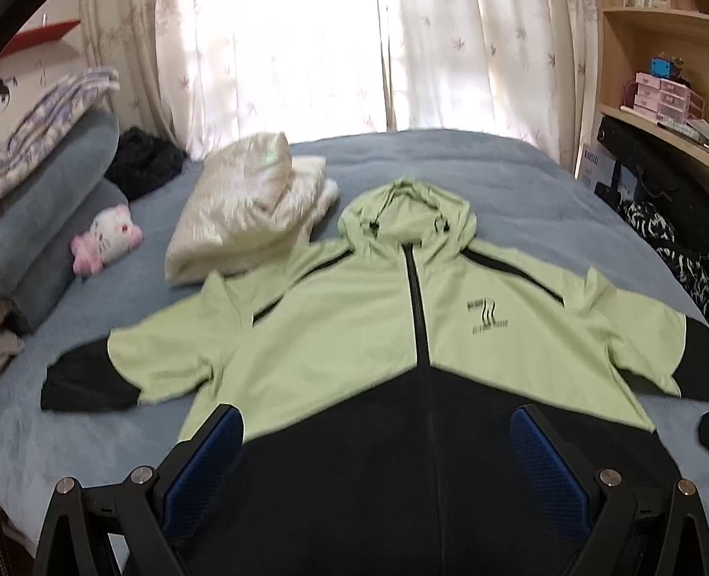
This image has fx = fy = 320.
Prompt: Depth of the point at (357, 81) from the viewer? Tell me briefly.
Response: 112.1 centimeters.

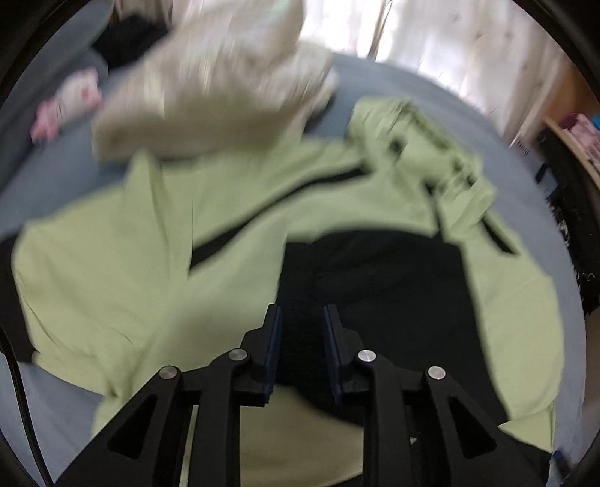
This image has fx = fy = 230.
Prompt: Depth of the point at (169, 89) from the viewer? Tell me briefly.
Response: 14.2 centimeters.

